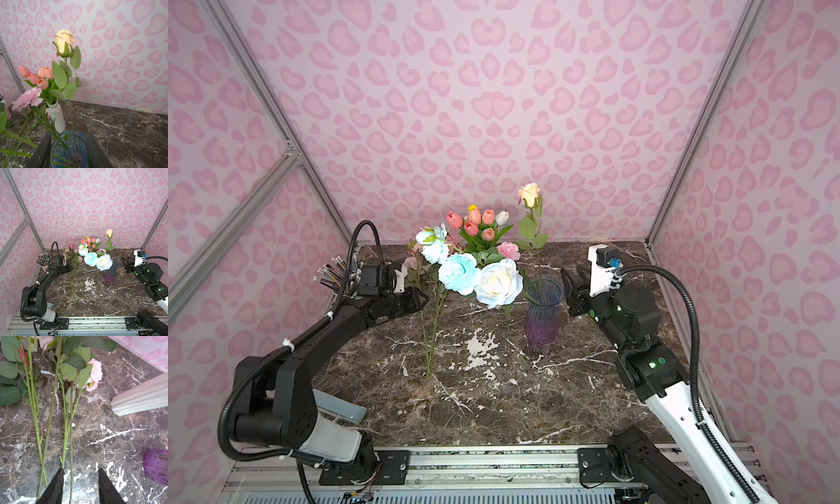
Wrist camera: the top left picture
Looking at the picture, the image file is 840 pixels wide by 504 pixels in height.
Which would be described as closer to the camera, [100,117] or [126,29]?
[126,29]

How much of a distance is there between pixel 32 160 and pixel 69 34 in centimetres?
23.0

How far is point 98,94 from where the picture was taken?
2.166 feet

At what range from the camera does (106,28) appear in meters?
0.47

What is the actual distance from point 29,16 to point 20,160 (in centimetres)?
71.6

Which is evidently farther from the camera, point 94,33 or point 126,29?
point 94,33

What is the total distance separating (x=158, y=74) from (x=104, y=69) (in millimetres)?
246

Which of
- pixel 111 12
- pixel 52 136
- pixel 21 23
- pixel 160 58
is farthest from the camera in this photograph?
pixel 21 23

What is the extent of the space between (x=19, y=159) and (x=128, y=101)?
653mm

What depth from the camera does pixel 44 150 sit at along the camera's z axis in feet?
0.22

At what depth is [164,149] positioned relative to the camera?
0.43m

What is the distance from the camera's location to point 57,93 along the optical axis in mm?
259

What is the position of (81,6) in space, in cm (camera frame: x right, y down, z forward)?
(-1.6, -34.1, 44.7)

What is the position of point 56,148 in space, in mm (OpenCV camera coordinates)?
(-71, 152, 226)

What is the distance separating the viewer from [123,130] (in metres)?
0.50

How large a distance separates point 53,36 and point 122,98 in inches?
21.75

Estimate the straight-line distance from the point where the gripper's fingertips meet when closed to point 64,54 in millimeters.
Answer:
178

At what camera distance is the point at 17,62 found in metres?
0.71

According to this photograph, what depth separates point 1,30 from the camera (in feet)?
1.94

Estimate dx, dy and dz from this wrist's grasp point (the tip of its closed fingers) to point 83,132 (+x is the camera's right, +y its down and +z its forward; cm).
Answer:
(0.8, 18.4, 39.7)

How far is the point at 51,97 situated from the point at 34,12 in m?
0.48

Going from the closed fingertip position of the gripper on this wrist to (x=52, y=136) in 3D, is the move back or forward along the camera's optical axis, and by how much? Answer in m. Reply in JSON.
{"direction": "forward", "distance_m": 0.138}

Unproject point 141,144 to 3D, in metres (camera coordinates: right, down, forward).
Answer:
(0.237, 0.241, 0.447)

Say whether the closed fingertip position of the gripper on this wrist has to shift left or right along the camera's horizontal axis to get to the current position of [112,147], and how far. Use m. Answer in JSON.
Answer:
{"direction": "right", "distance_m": 0.133}

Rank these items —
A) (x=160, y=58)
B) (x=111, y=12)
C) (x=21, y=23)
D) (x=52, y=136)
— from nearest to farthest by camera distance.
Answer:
1. (x=52, y=136)
2. (x=111, y=12)
3. (x=160, y=58)
4. (x=21, y=23)

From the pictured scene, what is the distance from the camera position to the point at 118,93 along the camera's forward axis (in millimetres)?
621

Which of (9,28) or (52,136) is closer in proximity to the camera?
(52,136)
